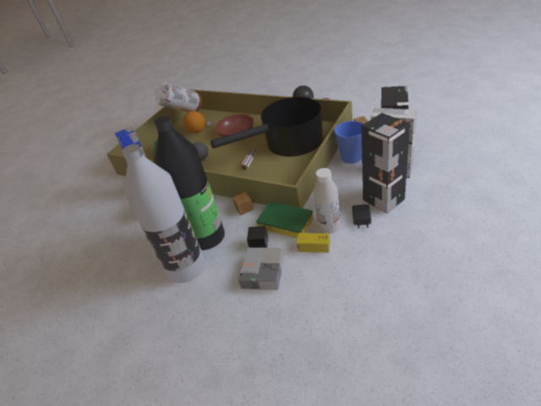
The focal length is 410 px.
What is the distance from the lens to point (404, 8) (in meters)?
1.873

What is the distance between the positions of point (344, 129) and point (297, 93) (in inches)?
11.43

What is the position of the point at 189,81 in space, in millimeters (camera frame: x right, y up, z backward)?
(-328, 493, -1654)

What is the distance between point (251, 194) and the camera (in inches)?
39.41

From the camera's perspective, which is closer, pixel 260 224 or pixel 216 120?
pixel 260 224

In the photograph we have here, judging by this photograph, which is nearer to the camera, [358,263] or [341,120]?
[358,263]

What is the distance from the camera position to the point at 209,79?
1641 millimetres

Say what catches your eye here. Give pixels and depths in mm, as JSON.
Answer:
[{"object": "bottle", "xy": [188, 183], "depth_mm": 799}, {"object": "block", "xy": [257, 237], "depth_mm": 868}, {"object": "charger", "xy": [361, 215], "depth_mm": 890}]

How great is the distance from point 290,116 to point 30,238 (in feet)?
2.594

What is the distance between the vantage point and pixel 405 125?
79.7cm

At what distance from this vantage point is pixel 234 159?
1.170 m

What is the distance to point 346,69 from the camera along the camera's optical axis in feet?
4.907

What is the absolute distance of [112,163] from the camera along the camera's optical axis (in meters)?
1.190

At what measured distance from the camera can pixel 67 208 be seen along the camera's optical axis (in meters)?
1.131

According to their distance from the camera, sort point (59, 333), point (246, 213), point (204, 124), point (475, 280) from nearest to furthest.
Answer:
point (475, 280) → point (59, 333) → point (246, 213) → point (204, 124)

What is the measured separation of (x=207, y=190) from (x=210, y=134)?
19.66 inches

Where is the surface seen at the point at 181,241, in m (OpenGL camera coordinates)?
(-0.174, -0.075, -0.792)

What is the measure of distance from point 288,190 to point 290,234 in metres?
0.103
